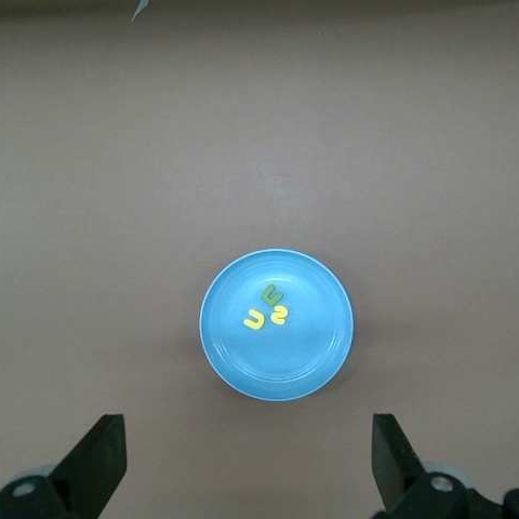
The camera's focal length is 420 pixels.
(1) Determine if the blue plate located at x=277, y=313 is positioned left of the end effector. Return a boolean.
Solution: False
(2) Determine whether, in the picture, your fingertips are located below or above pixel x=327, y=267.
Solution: Below
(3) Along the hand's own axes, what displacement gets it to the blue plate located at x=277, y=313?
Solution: Right 1.0 cm; down 3.6 cm; forward 38.8 cm
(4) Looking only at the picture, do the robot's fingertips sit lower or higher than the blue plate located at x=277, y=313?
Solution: Lower
